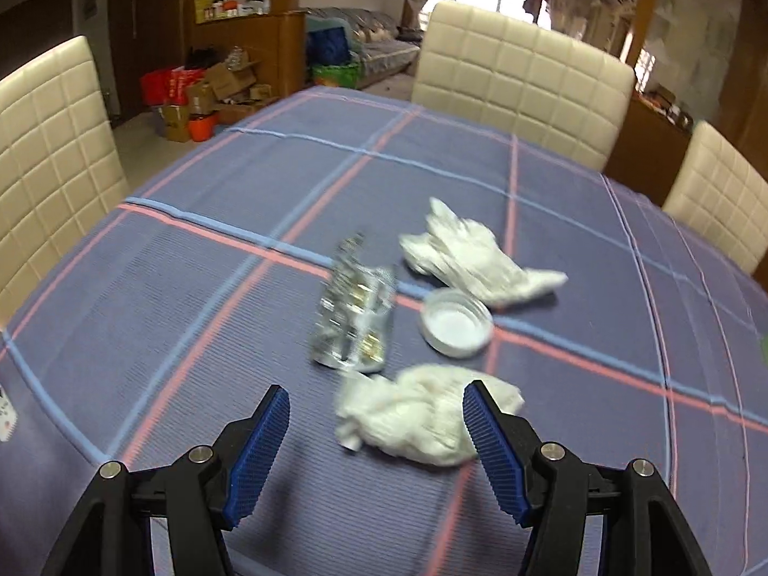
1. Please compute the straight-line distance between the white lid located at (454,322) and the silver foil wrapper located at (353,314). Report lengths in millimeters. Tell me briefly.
About 57 mm apart.
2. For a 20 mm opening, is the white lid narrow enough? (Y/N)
N.
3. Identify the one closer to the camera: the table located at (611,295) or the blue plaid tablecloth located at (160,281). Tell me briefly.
The blue plaid tablecloth is the nearer one.
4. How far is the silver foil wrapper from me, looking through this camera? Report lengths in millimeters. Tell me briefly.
It's roughly 174 mm from the lens.
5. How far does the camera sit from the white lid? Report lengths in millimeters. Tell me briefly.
Depth: 185 mm.
